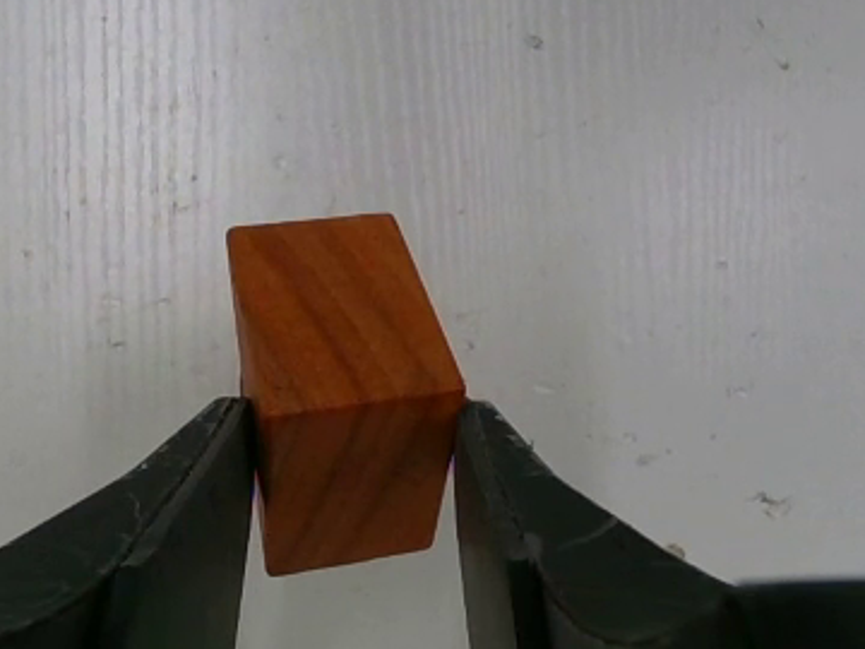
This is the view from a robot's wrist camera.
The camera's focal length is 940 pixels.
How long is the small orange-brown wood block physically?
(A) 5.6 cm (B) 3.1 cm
(A) 5.6 cm
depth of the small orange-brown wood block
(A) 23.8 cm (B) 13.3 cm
(B) 13.3 cm
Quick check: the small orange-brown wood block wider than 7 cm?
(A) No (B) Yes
(A) No
